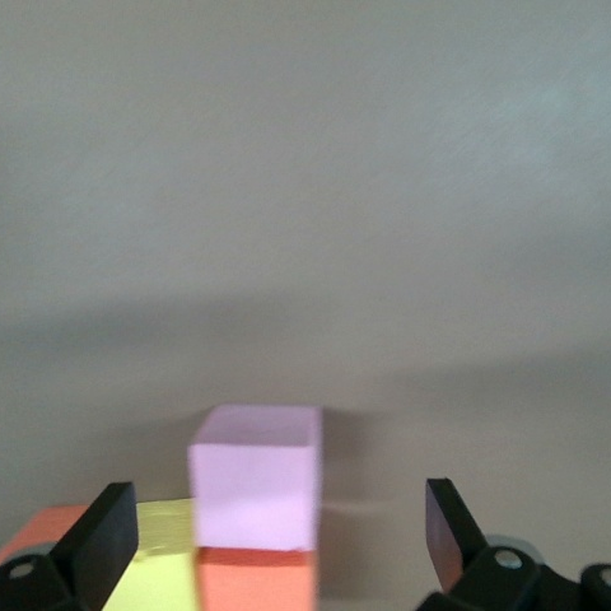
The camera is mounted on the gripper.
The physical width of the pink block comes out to 7 centimeters.
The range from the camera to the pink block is 25 centimeters.
